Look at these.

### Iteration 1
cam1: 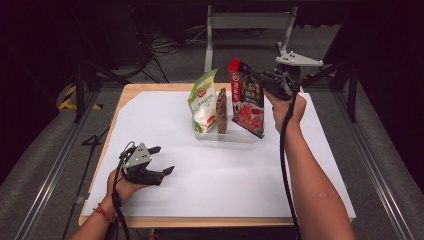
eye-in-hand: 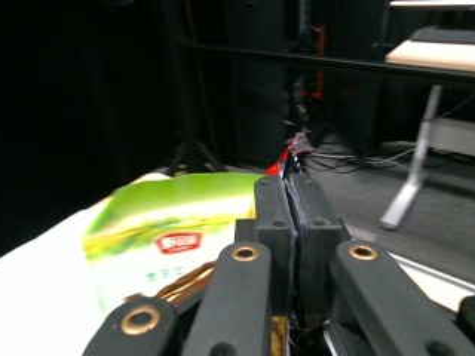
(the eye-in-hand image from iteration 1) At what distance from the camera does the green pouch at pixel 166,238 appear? 0.28 m

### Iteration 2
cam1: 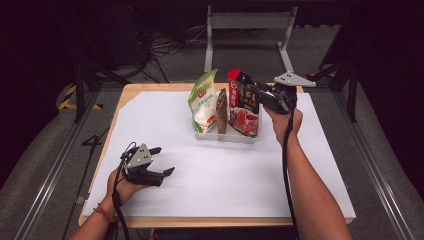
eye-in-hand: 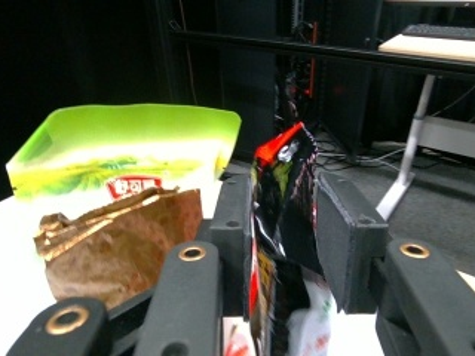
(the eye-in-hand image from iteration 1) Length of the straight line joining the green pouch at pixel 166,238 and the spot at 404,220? 1.42 m
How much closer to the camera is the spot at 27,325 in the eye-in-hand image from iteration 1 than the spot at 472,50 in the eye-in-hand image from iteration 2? 0.53 m
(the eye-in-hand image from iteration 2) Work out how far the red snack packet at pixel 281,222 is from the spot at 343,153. 1.82 m
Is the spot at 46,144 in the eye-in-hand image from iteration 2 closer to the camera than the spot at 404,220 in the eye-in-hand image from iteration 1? Yes
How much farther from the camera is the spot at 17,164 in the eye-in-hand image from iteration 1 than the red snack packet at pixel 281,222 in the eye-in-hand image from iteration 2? 0.96 m
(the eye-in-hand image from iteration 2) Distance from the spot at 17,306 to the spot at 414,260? 0.39 m
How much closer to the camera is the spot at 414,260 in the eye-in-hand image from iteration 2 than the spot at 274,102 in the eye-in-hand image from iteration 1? 1.50 m
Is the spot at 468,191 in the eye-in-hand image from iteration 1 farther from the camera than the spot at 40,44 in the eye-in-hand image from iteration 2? Yes
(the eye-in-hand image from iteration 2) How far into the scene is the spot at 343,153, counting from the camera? 1.80 m
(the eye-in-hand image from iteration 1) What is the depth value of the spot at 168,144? 1.54 m
